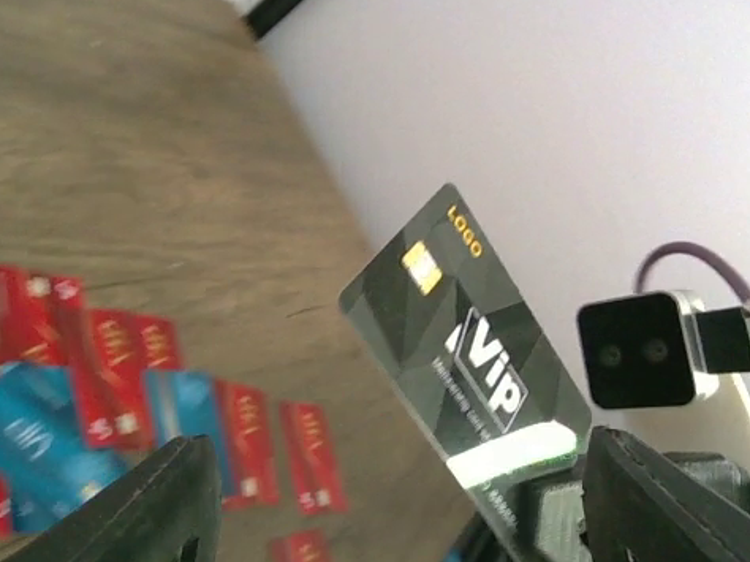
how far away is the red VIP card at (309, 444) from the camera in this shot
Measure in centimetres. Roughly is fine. Estimated at 48 cm.
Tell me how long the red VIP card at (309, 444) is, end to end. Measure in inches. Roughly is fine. It measures roughly 3 in.
